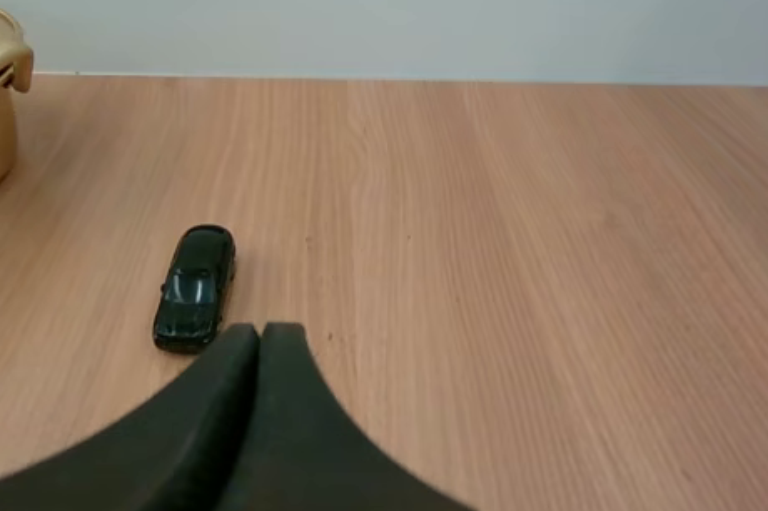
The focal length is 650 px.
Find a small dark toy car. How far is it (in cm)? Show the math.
Position in the image: (194, 294)
Opposite edges: (165, 280), (226, 297)
Apparent size = sqrt((226 - 165)^2 + (297 - 280)^2) = 63 px
True size ≈ 2.8 cm
Distance = focal length * true size / apparent size = 650 * 2.8 / 63 = 28.9 cm
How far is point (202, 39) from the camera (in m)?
0.47
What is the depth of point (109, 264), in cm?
31.3
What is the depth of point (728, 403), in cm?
25.8
